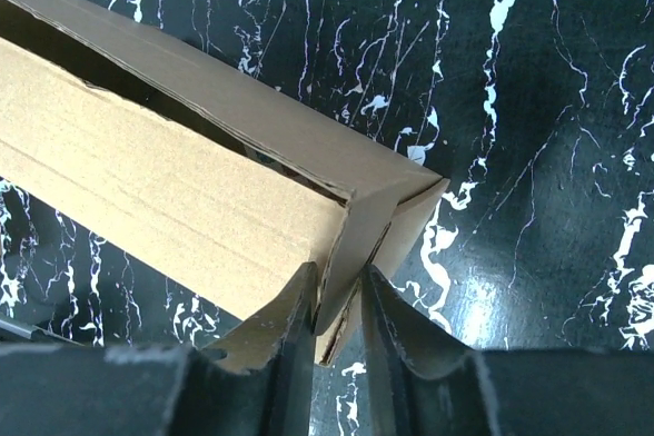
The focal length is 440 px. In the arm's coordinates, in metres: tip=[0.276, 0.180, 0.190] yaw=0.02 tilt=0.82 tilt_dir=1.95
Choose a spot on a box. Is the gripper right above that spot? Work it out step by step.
Box: at (122, 126)
Where the gripper would land: (338, 273)
Gap right in the image ≈ -0.086 m
Gap up in the image ≈ 0.053 m
Image right, in the arm's axes = (cos(yaw), sin(yaw)) = (cos(0.02), sin(0.02)) = (1.000, 0.020)
Image up, in the arm's axes = (-sin(yaw), cos(yaw)) = (-0.020, 1.000)
Move = gap right × image right + gap up × image up = -0.086 × (1.000, 0.020) + 0.053 × (-0.020, 1.000) = (-0.087, 0.051) m
New position = tip + move = (0.276, 0.180) + (-0.087, 0.051) = (0.189, 0.231) m
Length of the move = √((-0.087)² + 0.051²) = 0.101 m
Lined up (within 0.02 m)? 0.101 ≥ 0.02, so no
